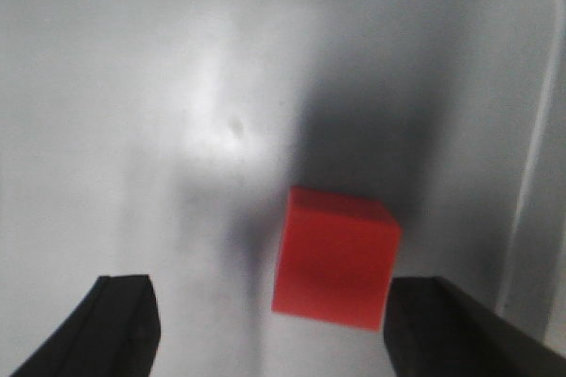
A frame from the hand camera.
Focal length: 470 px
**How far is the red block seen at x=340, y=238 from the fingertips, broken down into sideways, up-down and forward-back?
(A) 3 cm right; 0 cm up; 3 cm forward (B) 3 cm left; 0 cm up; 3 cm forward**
A

